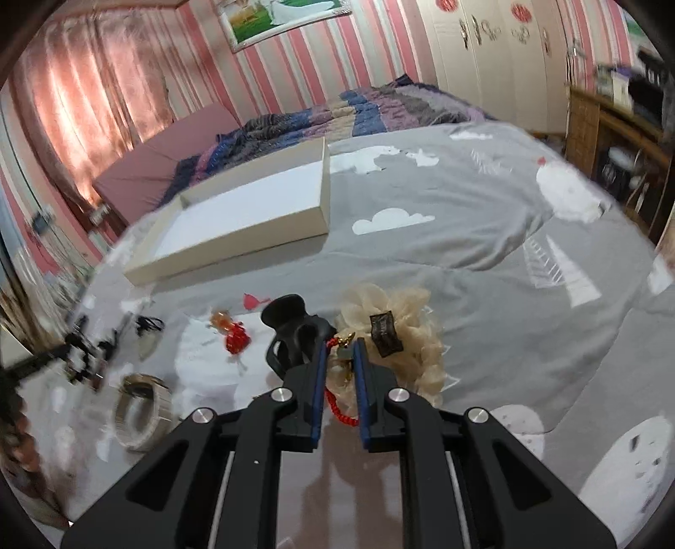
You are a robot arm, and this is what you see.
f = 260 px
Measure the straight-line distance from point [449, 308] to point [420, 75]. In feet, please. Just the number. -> 9.8
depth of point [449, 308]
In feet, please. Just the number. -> 0.6
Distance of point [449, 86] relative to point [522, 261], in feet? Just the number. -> 7.8
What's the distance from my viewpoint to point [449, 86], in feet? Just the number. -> 5.5
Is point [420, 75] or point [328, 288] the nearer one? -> point [328, 288]
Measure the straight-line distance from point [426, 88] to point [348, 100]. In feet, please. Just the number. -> 2.3
